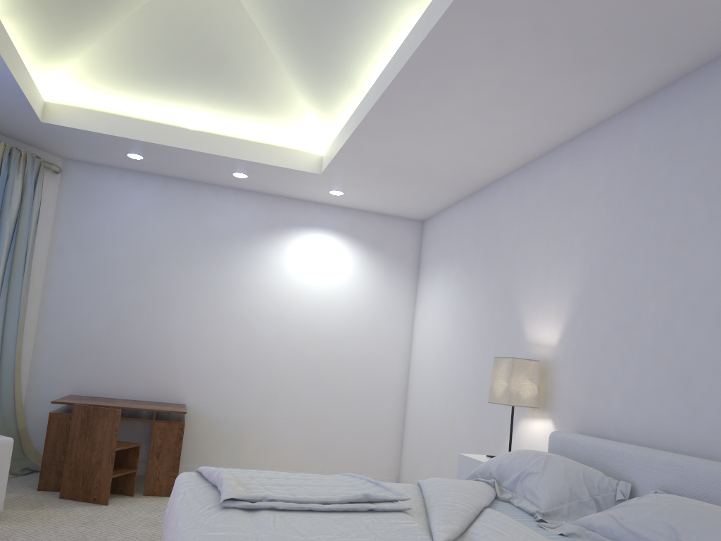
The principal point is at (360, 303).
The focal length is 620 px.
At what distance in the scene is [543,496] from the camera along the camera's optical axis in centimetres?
255

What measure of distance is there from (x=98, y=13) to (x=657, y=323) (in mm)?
3636

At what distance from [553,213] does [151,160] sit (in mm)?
3122

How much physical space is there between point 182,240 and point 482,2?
356 cm

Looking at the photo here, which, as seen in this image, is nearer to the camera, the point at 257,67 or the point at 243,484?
the point at 243,484

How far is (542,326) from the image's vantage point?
373 cm

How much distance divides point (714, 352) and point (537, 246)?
1.53 m

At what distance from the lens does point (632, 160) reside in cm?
313

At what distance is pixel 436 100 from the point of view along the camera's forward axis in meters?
3.36

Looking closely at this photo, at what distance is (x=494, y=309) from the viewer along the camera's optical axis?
4.33m

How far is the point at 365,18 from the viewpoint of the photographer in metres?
3.33

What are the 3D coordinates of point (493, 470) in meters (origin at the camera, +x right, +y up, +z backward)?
(0.64, -0.80, -3.00)

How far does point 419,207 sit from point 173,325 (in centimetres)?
234

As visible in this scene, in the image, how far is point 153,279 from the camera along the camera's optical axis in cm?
524

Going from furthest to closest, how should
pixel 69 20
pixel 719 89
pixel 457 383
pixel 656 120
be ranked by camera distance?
pixel 457 383 → pixel 69 20 → pixel 656 120 → pixel 719 89

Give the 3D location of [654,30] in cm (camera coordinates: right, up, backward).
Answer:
(119, 111, -253)

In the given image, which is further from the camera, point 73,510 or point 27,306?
point 27,306

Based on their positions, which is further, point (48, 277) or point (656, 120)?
point (48, 277)

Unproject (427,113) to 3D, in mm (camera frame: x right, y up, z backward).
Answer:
(381, 1082, -3534)

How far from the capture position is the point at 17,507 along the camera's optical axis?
373cm

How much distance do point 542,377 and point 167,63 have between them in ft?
10.6

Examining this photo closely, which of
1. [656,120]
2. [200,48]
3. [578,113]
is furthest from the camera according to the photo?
[200,48]

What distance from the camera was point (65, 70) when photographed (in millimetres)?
4286
